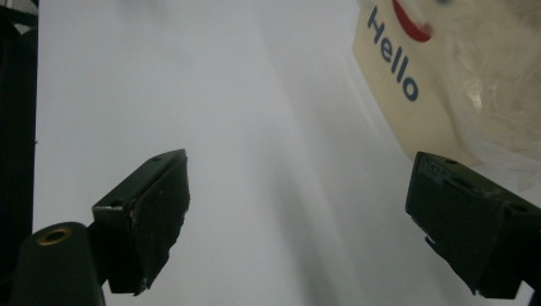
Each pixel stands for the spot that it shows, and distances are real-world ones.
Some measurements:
How far off is the spot at (x=73, y=226) from the spot at (x=112, y=41)?
Roughly 261 mm in a straight line.
How far into the scene is the spot at (x=101, y=51), counting from the camera?
I'd say 261 mm.
What's farther from the viewpoint: the spot at (x=73, y=226) or the spot at (x=112, y=41)?
I think the spot at (x=112, y=41).
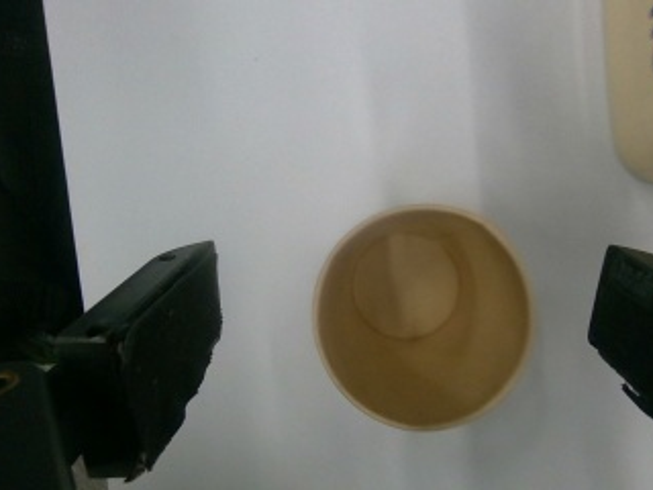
How far off is the spot at (x=382, y=152) from the spot at (x=509, y=92)?
Roughly 69 mm in a straight line.
How far into the scene is the spot at (x=72, y=84), counting from the camera?
I'd say 235 mm.
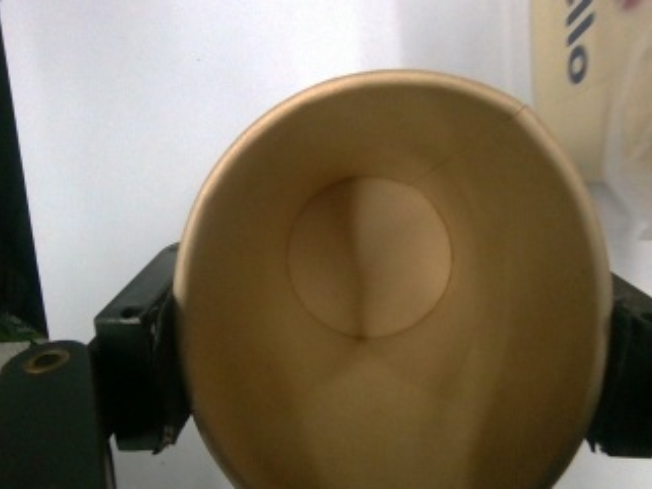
How far off is the spot at (x=304, y=329) from the spot at (x=229, y=109)?
Roughly 155 mm in a straight line.
How far into the scene is the spot at (x=229, y=109), counting from the camera?
I'd say 234 mm.
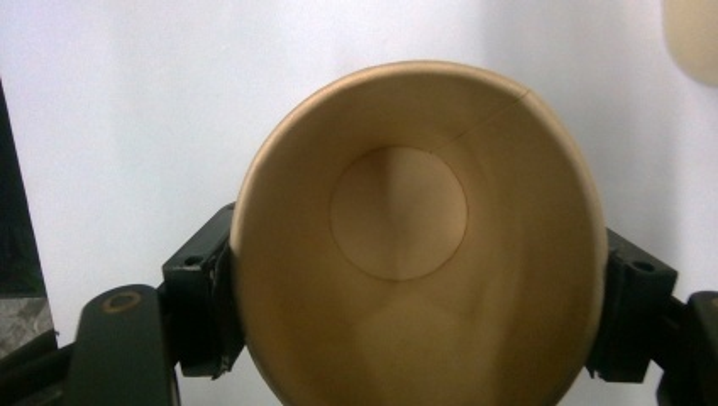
How far off is the spot at (x=93, y=75) from the spot at (x=630, y=347)?
Roughly 207 mm in a straight line.
How far into the scene is the spot at (x=630, y=347), counting from the camera?
I'd say 66 mm.
